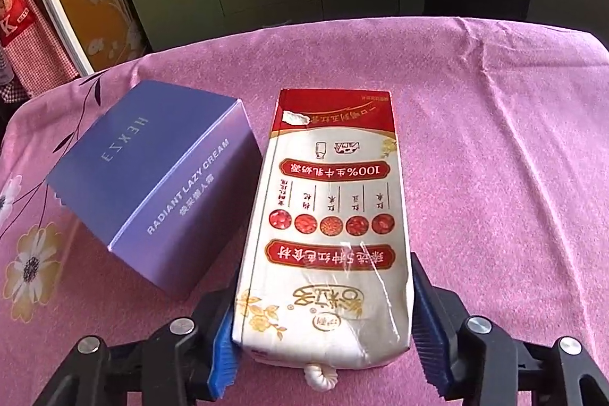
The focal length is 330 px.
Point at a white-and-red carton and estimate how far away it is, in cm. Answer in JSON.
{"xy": [326, 288], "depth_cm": 9.3}
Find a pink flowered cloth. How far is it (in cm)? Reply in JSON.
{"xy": [553, 206], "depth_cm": 13.7}
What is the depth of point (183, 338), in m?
0.07
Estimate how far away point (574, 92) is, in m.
0.18
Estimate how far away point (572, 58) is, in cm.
19.1
